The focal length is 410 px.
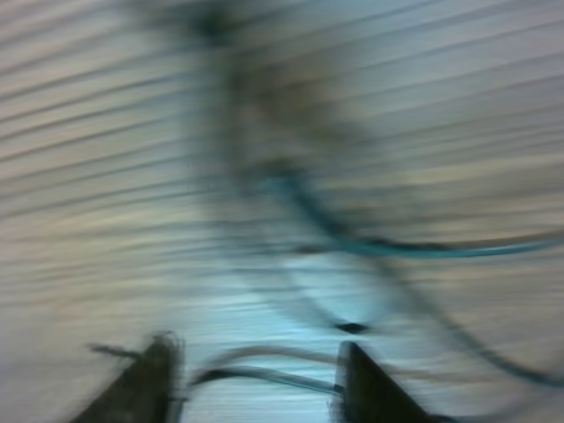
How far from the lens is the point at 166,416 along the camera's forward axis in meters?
0.085

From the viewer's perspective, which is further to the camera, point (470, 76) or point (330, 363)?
point (330, 363)

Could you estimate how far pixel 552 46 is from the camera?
134 millimetres

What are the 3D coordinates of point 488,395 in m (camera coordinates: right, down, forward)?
(0.096, 0.085, 0.191)

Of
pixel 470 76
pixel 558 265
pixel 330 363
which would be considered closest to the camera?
pixel 470 76

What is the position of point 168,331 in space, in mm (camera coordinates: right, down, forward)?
(-54, 57, 189)

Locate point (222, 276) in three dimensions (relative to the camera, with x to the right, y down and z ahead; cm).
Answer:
(-2.6, 2.8, 17.5)

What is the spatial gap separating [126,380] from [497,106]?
141 millimetres

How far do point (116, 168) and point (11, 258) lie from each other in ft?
0.236

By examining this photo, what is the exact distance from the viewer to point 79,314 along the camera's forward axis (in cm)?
18.8

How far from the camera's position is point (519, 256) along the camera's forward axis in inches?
6.41

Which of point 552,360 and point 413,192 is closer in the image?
point 413,192

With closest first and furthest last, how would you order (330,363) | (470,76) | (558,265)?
(470,76)
(558,265)
(330,363)

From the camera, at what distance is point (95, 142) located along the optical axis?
0.508ft

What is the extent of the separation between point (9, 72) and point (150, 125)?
5.6 centimetres

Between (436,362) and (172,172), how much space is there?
0.471ft

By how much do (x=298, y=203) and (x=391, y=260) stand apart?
45 mm

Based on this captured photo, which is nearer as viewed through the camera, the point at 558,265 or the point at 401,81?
the point at 401,81

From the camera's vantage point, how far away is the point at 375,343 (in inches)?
7.23

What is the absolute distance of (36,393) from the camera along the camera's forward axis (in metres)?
0.212

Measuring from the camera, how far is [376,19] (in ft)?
0.437

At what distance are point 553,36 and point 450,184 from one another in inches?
2.22

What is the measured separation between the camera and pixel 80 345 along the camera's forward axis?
0.196 meters
